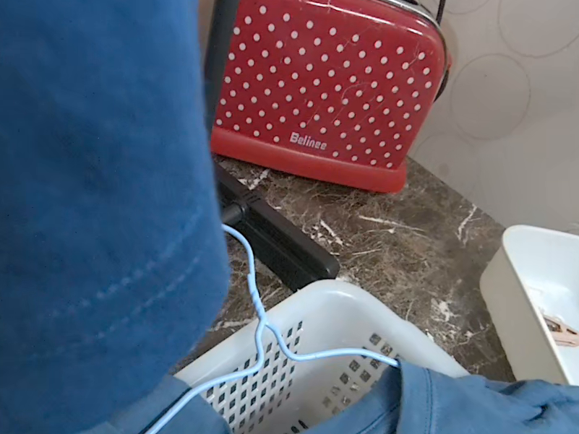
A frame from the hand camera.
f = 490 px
> Need depth of point column 541, row 291 from the camera. Measure in cm.
It's 59.3 centimetres away.
> How far away from the viewer does point column 209, row 428 sit, in cm?
25.3 centimetres from the camera.
> Tell me which of point column 446, row 245 and point column 275, row 349 is more distant from the lens.
The farther one is point column 446, row 245.
> Where along the depth axis is point column 265, row 365, counting from the camera, in cm?
It's 32.3 centimetres away.
> Point column 358, row 229 is how far from the camera, in cm?
58.6 centimetres, roughly.
> Estimate how far from the lens point column 397, row 51 is. Measure in cm.
Roughly 53.3 centimetres from the viewpoint.
> distance from point column 265, row 365 to point column 275, row 349, in cm?
Straight line: 1.4 centimetres.
